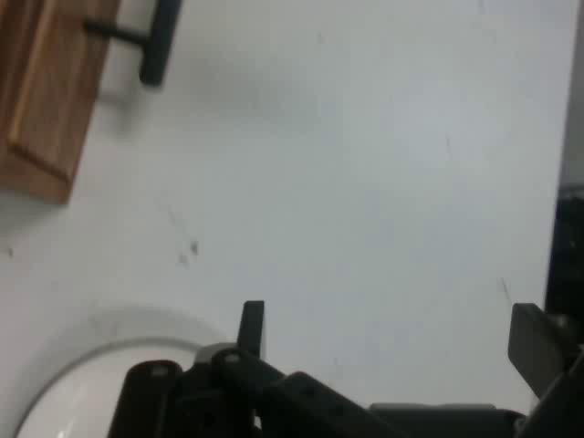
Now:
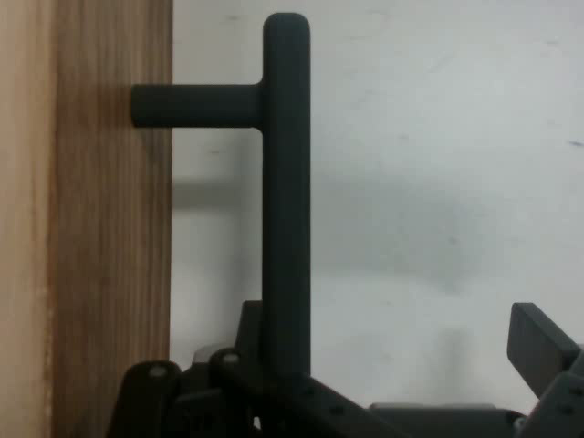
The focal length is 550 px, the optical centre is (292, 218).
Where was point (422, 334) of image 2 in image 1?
[386, 78]
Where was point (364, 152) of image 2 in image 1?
out of view
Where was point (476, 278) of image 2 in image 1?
[420, 57]
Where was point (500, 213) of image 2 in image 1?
[439, 28]
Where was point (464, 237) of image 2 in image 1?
[419, 35]
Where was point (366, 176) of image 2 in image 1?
out of view
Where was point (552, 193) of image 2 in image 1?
[467, 25]
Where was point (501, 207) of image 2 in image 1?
[440, 25]
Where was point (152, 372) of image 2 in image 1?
on the gripper
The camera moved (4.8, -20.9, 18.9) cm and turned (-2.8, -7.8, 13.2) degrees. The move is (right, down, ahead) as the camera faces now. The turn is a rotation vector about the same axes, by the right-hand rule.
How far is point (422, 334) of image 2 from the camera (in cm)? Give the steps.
Same point in image 1: (386, 78)
Lens distortion: small
Without the rotation = (386, 78) rotated by (2.8, 7.8, -13.2) degrees = (427, 17)
Parallax in y = 17 - 334 = -317 px
Pixels from centre = 17 - 218 = -201 px
Depth = (focal length * move down - pixels from centre * move ahead) / parallax = (550 * (-20.9) - (-201) * 18.9) / (-317) = (-11495 - (-3798.9)) / (-317) = -7696.1 / (-317) = 24.3 cm
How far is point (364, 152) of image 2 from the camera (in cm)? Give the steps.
Same point in image 1: out of view, so can't triangulate
Depth ≈ 25.0 cm
